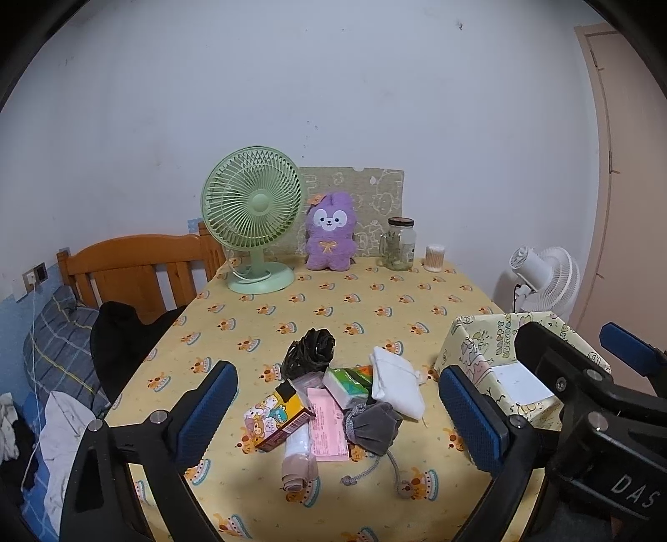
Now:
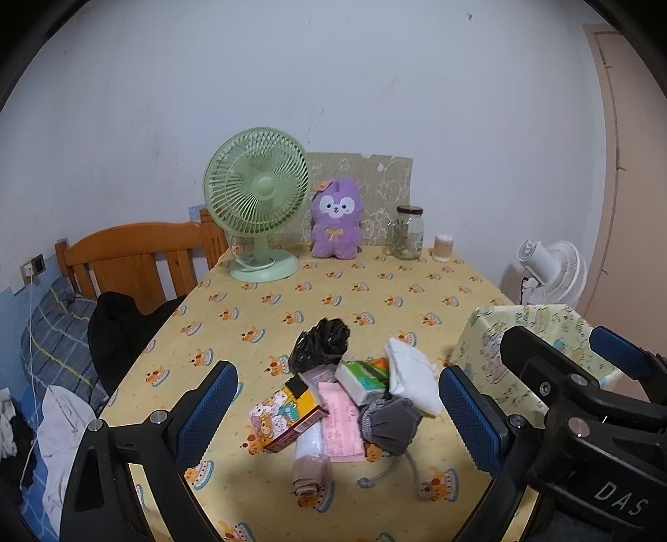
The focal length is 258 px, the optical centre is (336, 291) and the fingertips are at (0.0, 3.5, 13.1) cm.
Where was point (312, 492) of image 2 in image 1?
[298, 487]
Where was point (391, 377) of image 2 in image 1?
[374, 383]
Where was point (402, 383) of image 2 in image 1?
[383, 388]
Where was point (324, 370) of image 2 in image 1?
[314, 377]
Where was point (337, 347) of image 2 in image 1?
[324, 356]
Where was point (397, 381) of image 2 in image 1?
[378, 387]
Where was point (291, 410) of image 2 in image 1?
[280, 412]
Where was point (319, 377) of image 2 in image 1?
[309, 383]
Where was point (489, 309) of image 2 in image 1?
[469, 319]
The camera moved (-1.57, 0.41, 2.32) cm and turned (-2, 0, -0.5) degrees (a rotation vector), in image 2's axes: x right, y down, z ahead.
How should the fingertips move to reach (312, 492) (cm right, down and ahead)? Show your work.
In image 1: (298, 487)
Lens distortion: large, but it has little effect on this depth
Without the rotation = (298, 487) rotated by (2, 0, 0.5) degrees = (297, 473)
Shift in y = 473 - 492 = -19 px
Pixels from centre = 473 - 291 = 182 px
Depth = (focal length · move down - pixels from centre · move ahead) / shift = (258 · 0.41 - 182 · 2.32) / (-19) = (105.78 - 422.24) / (-19) = -316.46 / (-19) = 16.7 cm
Right of the camera ≈ -2.0 cm
Down from the camera ≈ 16.8 cm
Offset = (right, down, depth) - fingertips = (-2.0, 16.8, 16.7) - (0.0, 3.5, 13.1) = (-2.0, 13.3, 3.6) cm
Between the fingers? no
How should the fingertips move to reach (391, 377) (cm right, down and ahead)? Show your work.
In image 1: (374, 383)
Lens distortion: too large to triangulate
Depth ≈ 25.0 cm
Right of the camera ≈ 5.7 cm
Down from the camera ≈ 8.9 cm
Offset = (right, down, depth) - fingertips = (5.7, 8.9, 25.0) - (0.0, 3.5, 13.1) = (5.7, 5.4, 11.9) cm
Between the fingers? no
